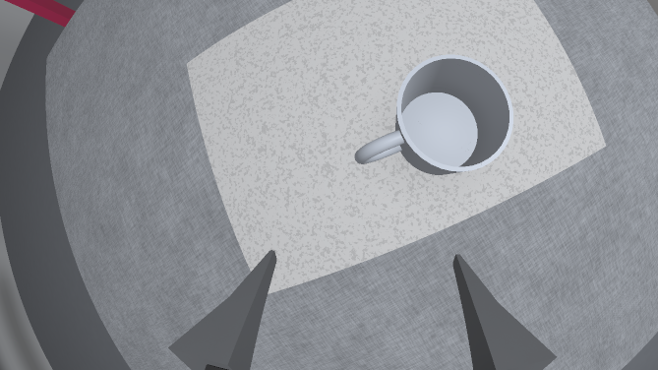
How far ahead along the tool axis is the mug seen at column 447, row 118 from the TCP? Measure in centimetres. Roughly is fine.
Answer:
Approximately 13 centimetres.
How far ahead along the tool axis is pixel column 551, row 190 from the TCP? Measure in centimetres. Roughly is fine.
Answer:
Approximately 9 centimetres.
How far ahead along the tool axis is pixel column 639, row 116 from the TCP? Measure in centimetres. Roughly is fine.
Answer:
Approximately 13 centimetres.
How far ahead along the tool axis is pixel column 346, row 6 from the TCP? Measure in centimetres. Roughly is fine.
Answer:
Approximately 20 centimetres.
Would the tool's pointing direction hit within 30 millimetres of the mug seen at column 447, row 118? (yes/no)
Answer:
No.
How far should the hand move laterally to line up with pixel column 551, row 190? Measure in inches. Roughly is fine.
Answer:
Right 7 inches.
